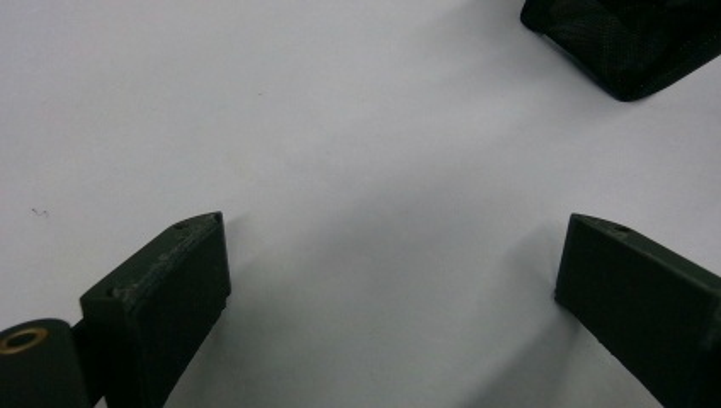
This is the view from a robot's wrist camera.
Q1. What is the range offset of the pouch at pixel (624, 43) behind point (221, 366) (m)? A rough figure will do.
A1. Estimated 0.03 metres.

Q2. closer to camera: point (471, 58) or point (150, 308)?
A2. That's point (150, 308).

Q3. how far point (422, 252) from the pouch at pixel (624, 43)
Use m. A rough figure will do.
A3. My estimate is 0.10 metres.

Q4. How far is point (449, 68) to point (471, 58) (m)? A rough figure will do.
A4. Approximately 0.01 metres.

